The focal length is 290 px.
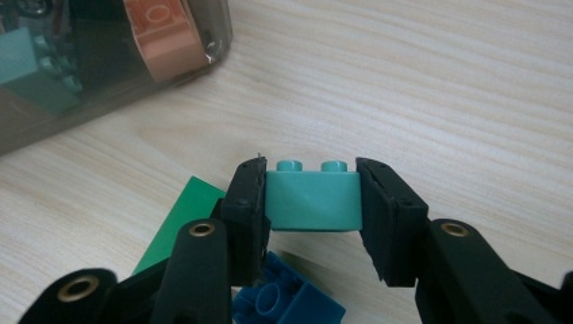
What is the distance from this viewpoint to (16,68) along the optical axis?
0.480 ft

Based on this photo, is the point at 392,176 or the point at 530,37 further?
the point at 530,37

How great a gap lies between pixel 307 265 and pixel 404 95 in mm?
112

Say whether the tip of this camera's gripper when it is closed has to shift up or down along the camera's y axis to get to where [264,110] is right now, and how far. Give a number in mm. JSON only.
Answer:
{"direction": "up", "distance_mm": 37}

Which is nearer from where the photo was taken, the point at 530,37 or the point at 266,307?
the point at 266,307

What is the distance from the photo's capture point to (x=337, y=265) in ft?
0.470

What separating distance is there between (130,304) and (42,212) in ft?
0.456

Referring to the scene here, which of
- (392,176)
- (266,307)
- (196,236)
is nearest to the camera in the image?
(196,236)

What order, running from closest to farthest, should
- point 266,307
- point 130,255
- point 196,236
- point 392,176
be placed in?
point 196,236 → point 392,176 → point 266,307 → point 130,255

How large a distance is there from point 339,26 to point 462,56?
7.9cm

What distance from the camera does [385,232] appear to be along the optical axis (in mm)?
77

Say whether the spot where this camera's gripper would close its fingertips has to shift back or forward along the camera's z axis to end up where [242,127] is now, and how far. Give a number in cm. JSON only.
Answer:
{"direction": "forward", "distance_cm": 5.8}

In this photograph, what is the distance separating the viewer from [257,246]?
7.7 cm

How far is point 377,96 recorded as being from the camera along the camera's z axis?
174 millimetres

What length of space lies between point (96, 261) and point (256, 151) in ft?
0.326

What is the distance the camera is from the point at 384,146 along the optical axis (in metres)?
0.163

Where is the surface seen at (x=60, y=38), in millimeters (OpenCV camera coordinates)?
(-131, -72, 169)

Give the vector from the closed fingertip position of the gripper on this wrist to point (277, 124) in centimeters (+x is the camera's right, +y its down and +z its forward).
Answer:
(-1.4, -2.8, 5.8)

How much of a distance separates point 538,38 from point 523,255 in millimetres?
137

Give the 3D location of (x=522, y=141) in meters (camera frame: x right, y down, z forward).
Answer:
(0.130, -0.011, 0.161)

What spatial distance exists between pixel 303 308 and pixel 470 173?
0.372ft

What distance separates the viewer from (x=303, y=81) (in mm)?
179

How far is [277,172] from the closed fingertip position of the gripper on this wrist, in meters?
0.019

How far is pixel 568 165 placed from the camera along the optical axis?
155 mm

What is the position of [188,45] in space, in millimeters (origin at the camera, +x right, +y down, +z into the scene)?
(-54, -64, 161)

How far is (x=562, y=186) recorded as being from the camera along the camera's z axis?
0.151 m

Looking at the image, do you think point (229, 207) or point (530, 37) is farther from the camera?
point (530, 37)
